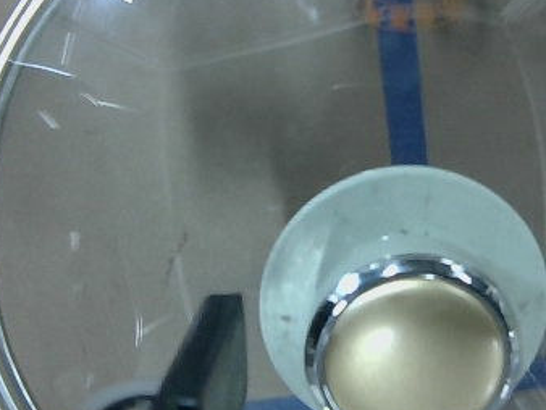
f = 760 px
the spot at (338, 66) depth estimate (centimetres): 20
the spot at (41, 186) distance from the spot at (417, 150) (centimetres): 10
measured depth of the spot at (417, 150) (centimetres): 21
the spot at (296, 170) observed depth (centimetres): 21
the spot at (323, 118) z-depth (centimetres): 21
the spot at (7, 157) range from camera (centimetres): 21
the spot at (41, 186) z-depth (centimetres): 21
